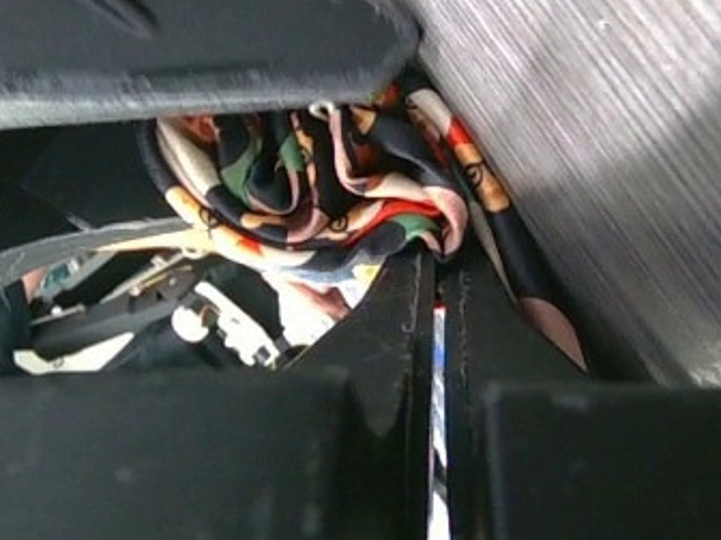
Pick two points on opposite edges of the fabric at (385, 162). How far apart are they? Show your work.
Physical size ≈ 3.4 cm
Edge pixels: (354, 275), (411, 73)
Size in the image = √((411 - 354)² + (275 - 73)²) = 210 px
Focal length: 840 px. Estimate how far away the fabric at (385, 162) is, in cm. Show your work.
Distance = focal length × physical size / size in the image = 840 × 3.4 / 210 = 13.6 cm
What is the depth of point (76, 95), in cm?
11.1
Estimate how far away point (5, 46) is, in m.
0.113
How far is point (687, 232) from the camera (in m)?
0.082
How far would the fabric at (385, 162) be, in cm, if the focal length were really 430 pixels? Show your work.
Distance = focal length × physical size / size in the image = 430 × 3.4 / 210 = 7.0 cm
